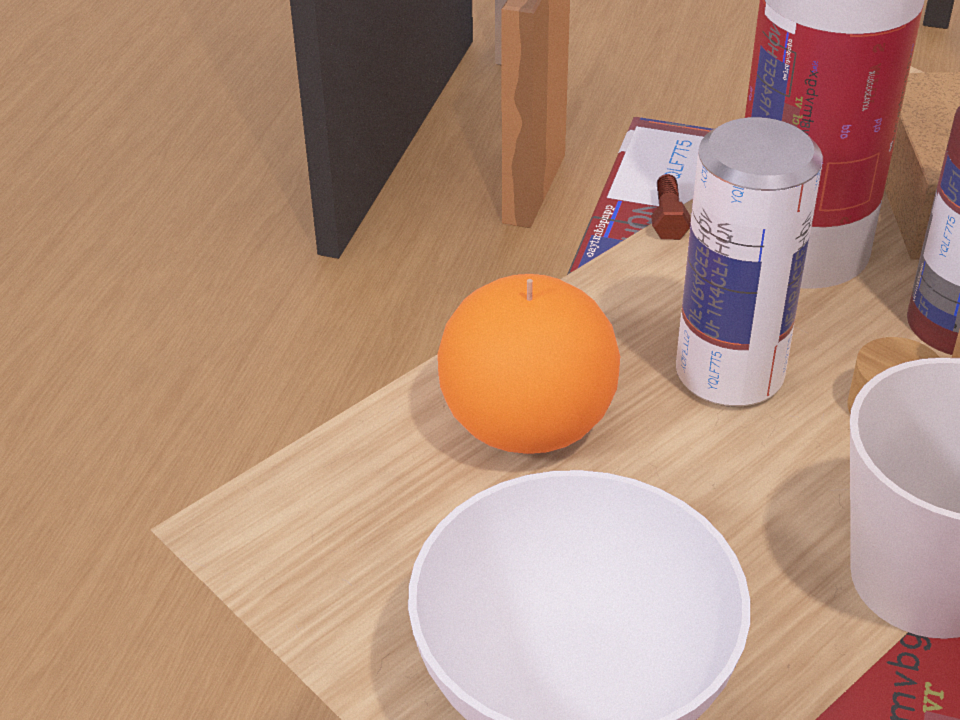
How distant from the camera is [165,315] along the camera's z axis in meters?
2.126

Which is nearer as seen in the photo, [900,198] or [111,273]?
[900,198]

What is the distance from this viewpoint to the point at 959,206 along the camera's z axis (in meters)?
0.675

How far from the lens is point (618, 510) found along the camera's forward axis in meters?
0.598

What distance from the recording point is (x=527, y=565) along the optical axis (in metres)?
0.604

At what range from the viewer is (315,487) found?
0.662 m

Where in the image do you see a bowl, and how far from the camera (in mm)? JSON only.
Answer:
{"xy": [578, 602], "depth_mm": 604}

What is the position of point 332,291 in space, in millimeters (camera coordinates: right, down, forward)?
(-220, -102, 2163)

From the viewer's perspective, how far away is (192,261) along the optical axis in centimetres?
222.1

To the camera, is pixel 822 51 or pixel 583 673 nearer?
pixel 583 673

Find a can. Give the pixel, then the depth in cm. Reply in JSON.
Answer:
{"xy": [746, 259], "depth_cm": 63.4}

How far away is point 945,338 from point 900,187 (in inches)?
4.49

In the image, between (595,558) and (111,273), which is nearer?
(595,558)

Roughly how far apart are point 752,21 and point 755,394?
86.55 inches

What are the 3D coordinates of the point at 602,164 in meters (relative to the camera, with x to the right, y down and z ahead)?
(0.203, -0.323, 2.402)

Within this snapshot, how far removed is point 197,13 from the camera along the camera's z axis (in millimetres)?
2799

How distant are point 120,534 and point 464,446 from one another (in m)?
1.226

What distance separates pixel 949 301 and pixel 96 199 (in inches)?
73.20

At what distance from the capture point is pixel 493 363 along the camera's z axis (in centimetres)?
62.8
